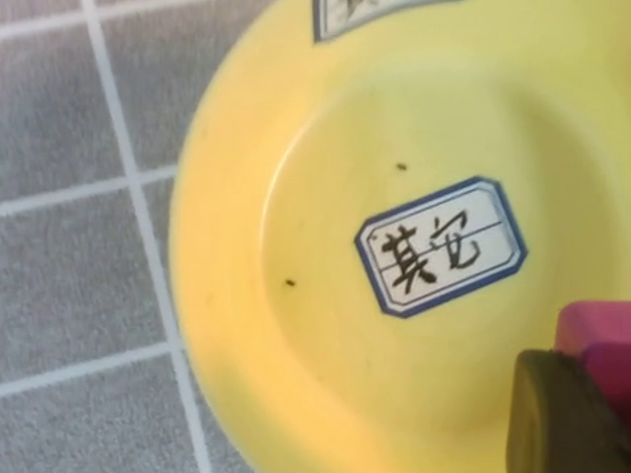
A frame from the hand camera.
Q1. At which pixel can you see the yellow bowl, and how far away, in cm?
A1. (322, 356), 18 cm

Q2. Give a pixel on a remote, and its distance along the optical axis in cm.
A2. not visible

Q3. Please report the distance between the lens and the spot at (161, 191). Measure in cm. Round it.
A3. 18

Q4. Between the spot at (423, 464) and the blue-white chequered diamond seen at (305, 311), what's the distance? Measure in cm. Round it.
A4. blue-white chequered diamond not found

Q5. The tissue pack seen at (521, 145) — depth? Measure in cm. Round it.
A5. not in frame

